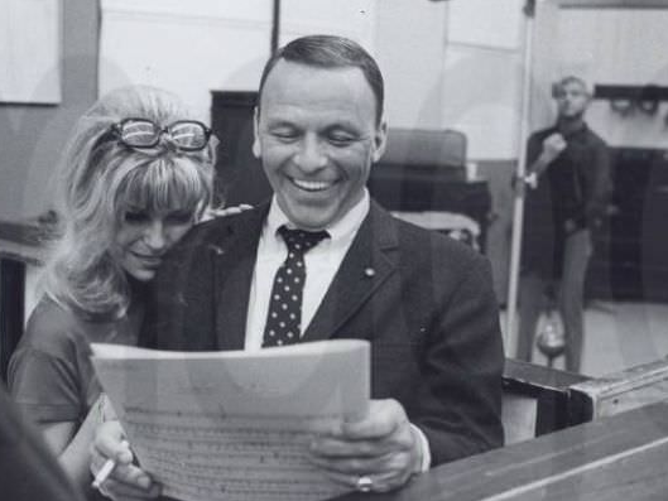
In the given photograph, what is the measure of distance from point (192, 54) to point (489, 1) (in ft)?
8.55

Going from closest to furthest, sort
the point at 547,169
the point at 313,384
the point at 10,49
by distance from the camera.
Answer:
1. the point at 313,384
2. the point at 10,49
3. the point at 547,169

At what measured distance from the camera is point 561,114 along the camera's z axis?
4.82 meters

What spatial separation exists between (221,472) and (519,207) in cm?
303

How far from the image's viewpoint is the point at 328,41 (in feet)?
4.11

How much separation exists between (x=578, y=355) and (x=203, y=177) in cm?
361

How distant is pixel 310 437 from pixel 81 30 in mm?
2667

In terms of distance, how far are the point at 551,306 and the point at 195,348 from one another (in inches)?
158

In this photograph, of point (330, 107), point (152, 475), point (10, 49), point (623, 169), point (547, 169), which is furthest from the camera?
point (623, 169)

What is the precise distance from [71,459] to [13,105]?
208 centimetres

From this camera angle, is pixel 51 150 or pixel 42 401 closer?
pixel 42 401

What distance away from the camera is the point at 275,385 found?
0.80 metres

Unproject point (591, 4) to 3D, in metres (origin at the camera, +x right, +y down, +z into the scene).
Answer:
(1.61, -1.54, 6.14)

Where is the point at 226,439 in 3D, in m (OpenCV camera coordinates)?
(-0.10, 0.17, 0.88)

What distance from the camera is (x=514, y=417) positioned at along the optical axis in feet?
4.98

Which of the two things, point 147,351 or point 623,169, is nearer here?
point 147,351

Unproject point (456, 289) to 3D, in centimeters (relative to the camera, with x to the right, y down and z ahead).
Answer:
(17, 5, 133)

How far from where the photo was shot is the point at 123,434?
1.09 m

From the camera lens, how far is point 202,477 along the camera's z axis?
3.09ft

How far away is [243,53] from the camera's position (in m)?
3.99

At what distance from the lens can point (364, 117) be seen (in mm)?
1261

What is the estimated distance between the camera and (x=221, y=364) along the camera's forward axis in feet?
2.57

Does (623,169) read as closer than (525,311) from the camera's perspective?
No
